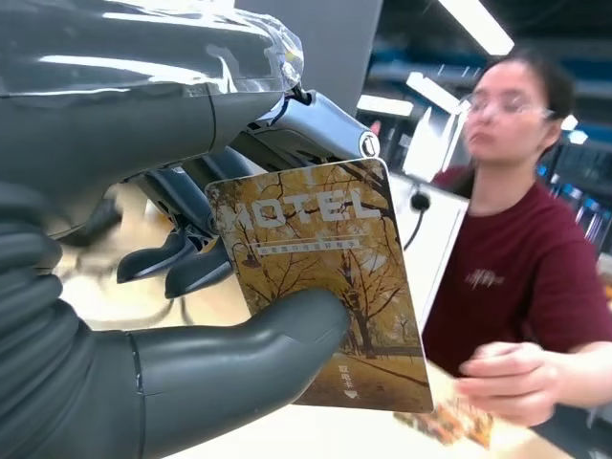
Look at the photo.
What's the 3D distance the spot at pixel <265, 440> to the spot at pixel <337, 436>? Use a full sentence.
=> The real-world distance between the spot at pixel <265, 440> and the spot at pixel <337, 436> is approximately 74 millimetres.
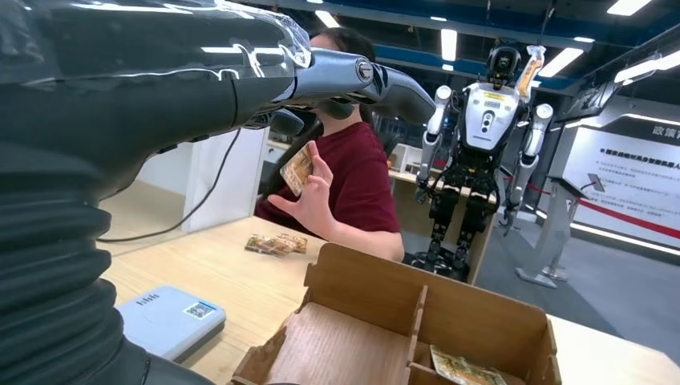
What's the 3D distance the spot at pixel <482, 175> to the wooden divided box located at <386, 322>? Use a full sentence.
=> The real-world distance between the spot at pixel <482, 175> and the wooden divided box located at <386, 322> is approximately 1994 millimetres.
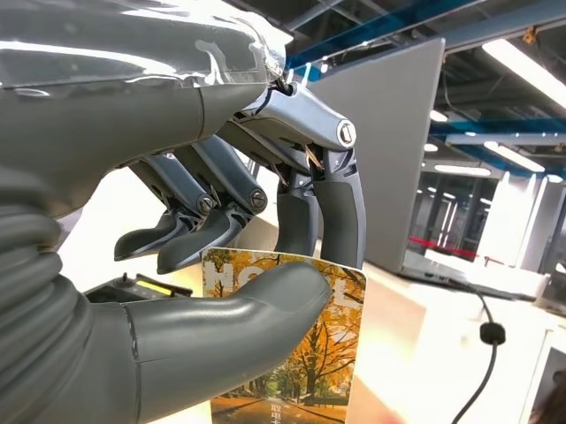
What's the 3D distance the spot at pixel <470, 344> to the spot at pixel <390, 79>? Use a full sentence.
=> The real-world distance between the spot at pixel <470, 344> and the spot at pixel <390, 79> is approximately 308 millimetres.
